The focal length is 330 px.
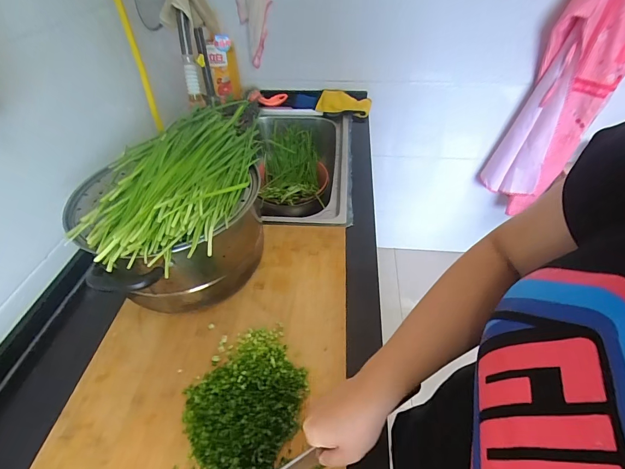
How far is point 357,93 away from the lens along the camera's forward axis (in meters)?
1.185

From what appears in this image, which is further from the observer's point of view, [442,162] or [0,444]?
[442,162]

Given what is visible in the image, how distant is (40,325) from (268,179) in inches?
27.98

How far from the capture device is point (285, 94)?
1150 mm

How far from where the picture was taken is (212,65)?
1164 mm

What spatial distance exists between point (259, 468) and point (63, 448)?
255 mm

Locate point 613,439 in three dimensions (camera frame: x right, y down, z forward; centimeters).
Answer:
(12.9, 8.7, 14.2)

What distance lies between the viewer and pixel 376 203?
56.74 inches

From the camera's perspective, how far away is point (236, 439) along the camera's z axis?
40.5cm

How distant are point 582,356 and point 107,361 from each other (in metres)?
0.570

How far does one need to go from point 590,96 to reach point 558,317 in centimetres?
124.5

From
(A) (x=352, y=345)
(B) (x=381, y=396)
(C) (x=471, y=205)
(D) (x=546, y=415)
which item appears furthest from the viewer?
(C) (x=471, y=205)

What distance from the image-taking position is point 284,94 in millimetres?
1155

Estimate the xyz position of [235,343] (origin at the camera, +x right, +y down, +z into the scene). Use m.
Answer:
(-0.120, 0.169, 0.514)

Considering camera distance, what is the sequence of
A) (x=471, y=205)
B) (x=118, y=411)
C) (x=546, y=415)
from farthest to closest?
(x=471, y=205)
(x=118, y=411)
(x=546, y=415)

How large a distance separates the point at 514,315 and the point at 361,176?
927 millimetres

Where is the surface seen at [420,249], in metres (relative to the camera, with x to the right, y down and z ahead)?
(0.526, 0.073, 1.609)

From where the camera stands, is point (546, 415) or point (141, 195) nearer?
point (546, 415)

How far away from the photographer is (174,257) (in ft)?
1.463

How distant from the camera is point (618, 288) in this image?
0.545 feet

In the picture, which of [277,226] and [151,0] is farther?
[151,0]

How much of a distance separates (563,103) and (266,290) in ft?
3.721

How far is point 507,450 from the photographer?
0.174 m
